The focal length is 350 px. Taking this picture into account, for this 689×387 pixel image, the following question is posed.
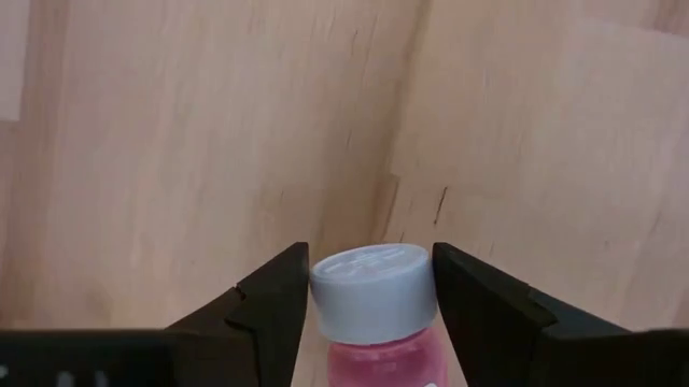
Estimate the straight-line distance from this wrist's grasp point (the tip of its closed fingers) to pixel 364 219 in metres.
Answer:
0.021

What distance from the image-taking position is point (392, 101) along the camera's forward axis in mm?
123

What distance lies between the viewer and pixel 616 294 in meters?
0.126

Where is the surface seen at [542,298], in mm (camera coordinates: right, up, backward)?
(40, -20, -69)

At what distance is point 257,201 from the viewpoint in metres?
0.130

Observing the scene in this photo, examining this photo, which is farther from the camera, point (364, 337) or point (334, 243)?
point (334, 243)

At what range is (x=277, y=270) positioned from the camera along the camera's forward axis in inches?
3.26

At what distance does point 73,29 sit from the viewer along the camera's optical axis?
126 millimetres

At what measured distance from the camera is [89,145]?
0.131 metres

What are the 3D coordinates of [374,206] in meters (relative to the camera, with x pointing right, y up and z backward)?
(0.012, -0.004, -0.127)

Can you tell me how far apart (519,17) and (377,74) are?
51mm

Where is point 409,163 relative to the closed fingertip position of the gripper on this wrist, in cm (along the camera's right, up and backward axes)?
(1.4, 3.0, -1.6)

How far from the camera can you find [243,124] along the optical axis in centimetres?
12.7

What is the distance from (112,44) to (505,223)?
0.157 meters

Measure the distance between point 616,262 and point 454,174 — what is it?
0.067m

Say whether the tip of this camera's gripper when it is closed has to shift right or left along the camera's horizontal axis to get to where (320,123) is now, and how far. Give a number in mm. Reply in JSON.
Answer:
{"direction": "left", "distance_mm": 18}

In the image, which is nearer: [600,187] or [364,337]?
[364,337]

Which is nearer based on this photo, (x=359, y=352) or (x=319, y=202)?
(x=359, y=352)

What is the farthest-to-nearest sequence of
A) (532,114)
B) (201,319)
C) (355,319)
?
(532,114)
(355,319)
(201,319)

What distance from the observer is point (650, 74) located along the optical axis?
117 millimetres

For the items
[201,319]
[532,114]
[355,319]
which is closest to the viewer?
[201,319]

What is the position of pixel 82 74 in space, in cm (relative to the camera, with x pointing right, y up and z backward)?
(-9.6, 4.5, -12.8)

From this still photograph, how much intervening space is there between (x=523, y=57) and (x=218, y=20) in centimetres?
10.7

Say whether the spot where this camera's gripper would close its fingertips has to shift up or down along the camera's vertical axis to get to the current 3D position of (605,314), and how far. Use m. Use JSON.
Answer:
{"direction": "down", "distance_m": 0.025}

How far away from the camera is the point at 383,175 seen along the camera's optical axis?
126 mm

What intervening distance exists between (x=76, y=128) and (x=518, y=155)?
16.2 cm

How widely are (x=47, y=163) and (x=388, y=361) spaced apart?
14.3 cm
